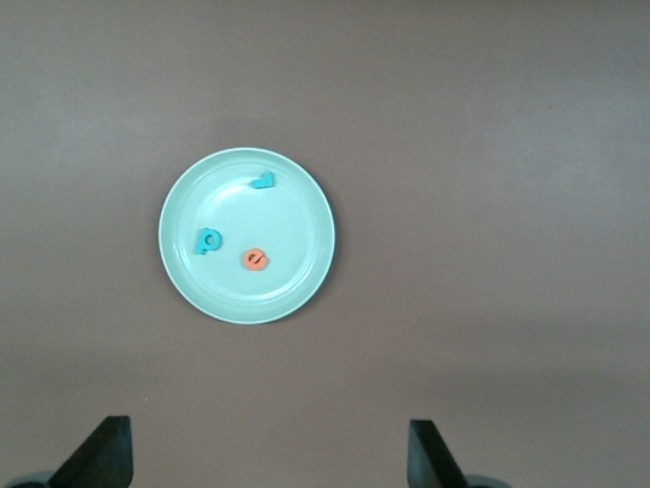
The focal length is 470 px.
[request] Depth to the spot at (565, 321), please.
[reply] Depth: 22.0 inches.
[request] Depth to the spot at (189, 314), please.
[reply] Depth: 21.9 inches.
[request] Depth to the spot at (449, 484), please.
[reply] Depth: 4.5 inches.
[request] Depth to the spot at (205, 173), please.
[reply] Depth: 20.9 inches.
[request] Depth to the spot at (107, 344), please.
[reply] Depth: 22.1 inches.
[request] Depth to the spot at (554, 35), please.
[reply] Depth: 21.0 inches.
